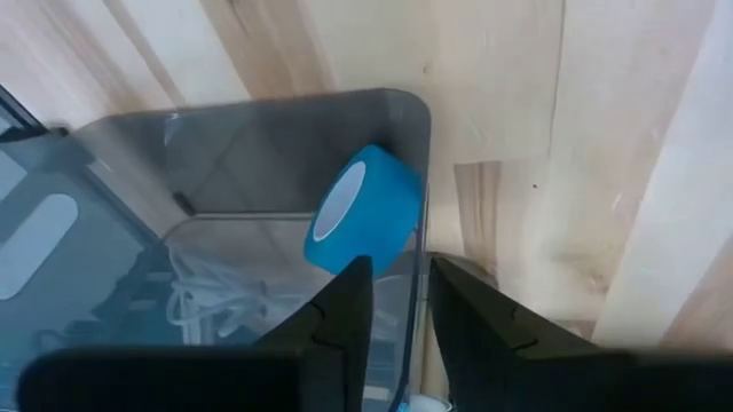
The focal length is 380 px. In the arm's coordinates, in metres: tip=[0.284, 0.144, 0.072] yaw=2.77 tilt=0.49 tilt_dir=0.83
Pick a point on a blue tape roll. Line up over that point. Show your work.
Blue tape roll: at (364, 221)
Going straight down, the gripper lands at: (427, 113)
Gap right in the image ≈ -0.019 m
Gap up in the image ≈ -0.022 m
Image right, in the arm's axes = (cos(yaw), sin(yaw)) = (cos(2.77), sin(2.77)) = (-0.932, 0.363)
Image up, in the arm's axes = (-sin(yaw), cos(yaw)) = (-0.363, -0.932)
Move = gap right · image right + gap up · image up = -0.019 · (-0.932, 0.363) + (-0.022) · (-0.363, -0.932) = (0.026, 0.014) m
New position = tip + move = (0.284, 0.144) + (0.026, 0.014) = (0.310, 0.158) m
Distance to move = √(0.026² + 0.014²) = 0.030 m
Lined up to begin with (within 0.02 m)? 0.030 ≥ 0.02, so no
